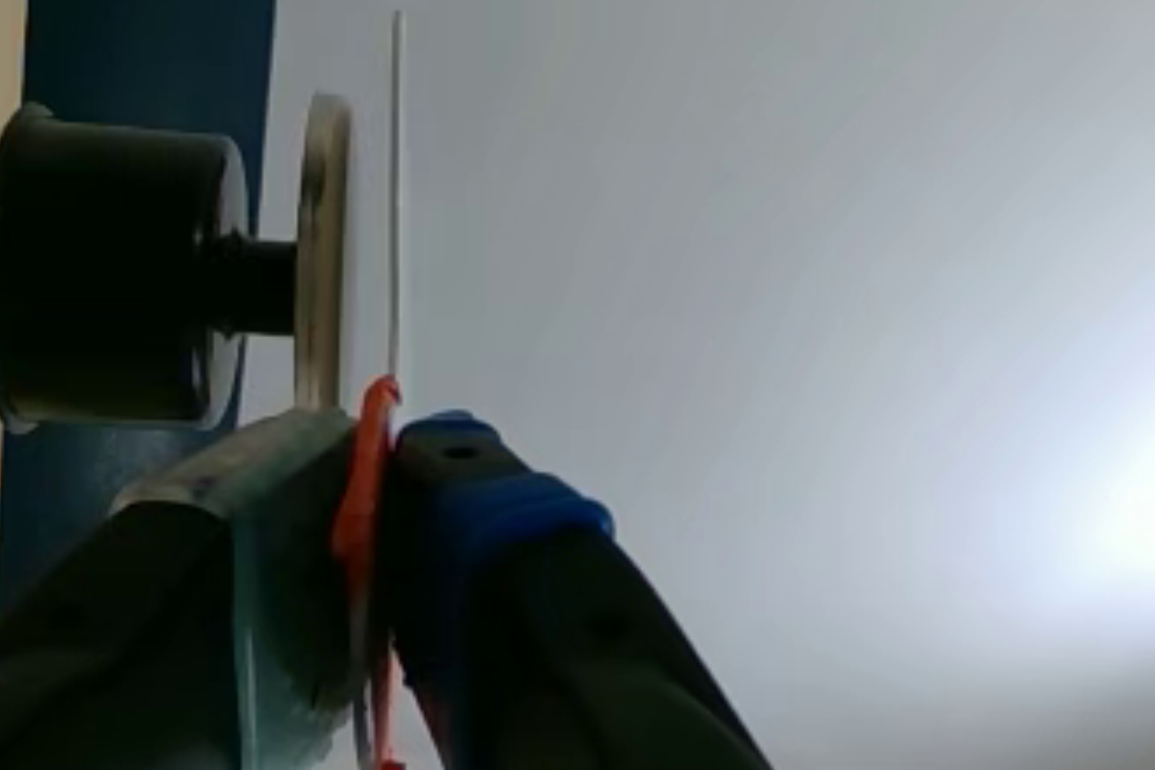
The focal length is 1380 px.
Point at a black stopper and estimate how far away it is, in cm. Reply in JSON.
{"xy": [124, 281], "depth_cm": 15.4}
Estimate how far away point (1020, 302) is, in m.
1.40
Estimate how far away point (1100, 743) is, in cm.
234.9
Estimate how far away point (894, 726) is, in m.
2.33
